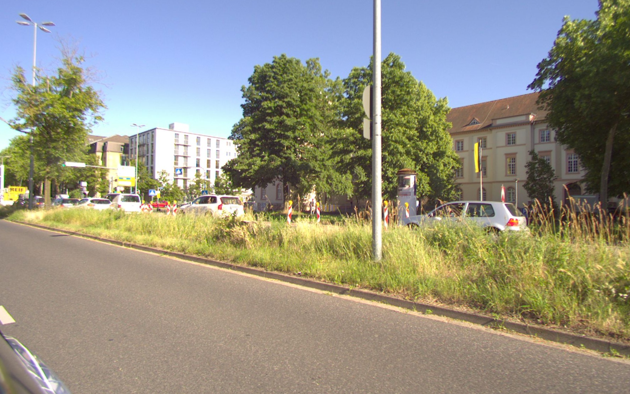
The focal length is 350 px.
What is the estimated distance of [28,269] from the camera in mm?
7625

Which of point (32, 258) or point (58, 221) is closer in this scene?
point (32, 258)

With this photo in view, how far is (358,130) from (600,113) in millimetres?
15344

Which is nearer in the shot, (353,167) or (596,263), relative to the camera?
(596,263)

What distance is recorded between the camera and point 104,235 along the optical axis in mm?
12853

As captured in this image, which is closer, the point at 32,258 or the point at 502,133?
the point at 32,258

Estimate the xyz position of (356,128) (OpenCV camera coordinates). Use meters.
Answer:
(3.43, -5.48, 28.87)

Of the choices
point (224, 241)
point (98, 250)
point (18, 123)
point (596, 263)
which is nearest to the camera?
point (596, 263)

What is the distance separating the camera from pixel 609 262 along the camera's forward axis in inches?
163

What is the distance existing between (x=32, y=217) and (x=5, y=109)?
23.6 feet

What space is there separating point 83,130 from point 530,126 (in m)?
51.8

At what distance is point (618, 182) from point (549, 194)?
182 inches

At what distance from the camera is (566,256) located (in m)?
4.61

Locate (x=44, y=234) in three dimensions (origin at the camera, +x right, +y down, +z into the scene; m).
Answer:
(-11.94, 1.60, 15.79)

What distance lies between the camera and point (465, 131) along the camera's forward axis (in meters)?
55.1

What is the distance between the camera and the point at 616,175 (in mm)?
20480

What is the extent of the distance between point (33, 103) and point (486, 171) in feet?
176

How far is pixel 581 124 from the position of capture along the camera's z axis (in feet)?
65.1

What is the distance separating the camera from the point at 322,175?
38.3 metres

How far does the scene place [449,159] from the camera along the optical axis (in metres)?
48.5

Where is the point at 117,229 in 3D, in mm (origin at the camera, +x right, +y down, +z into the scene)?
(-7181, 1159, 12992)

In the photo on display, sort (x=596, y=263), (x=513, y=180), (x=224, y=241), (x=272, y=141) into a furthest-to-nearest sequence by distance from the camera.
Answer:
(x=513, y=180) > (x=272, y=141) > (x=224, y=241) > (x=596, y=263)

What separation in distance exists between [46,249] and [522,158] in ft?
175
